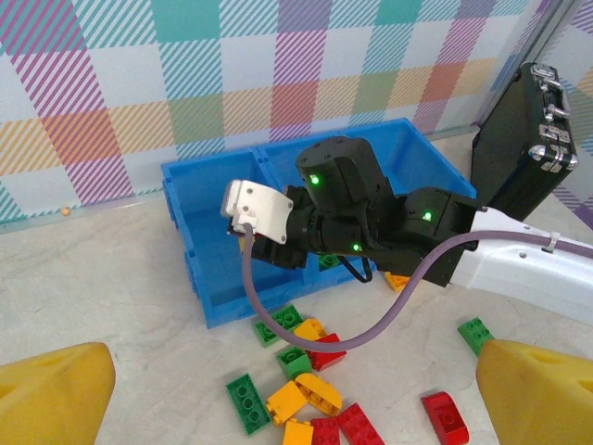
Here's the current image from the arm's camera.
How far off is the spot at (383,155) from whoever took this picture?
72 cm.
As seen in the photo, which lies farther from the camera: the spot at (385,178) or the spot at (185,130)?
The spot at (185,130).
camera to the spot at (346,31) distance pls
59 cm.
camera to the spot at (132,426) distance pls
43 cm.
